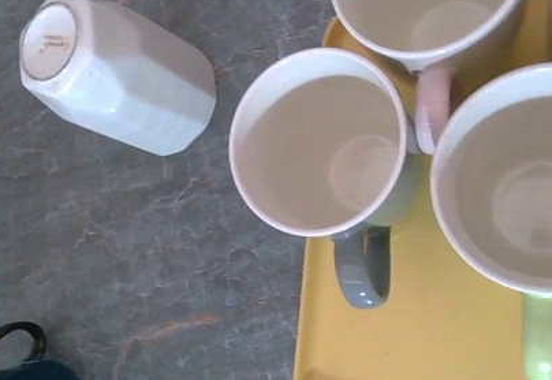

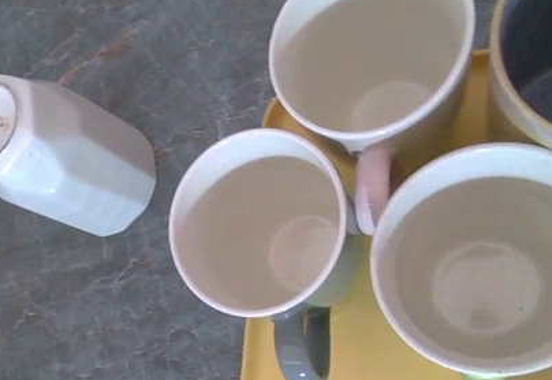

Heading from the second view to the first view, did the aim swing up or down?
down
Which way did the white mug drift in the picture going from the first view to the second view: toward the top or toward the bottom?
toward the bottom
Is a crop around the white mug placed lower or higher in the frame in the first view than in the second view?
higher
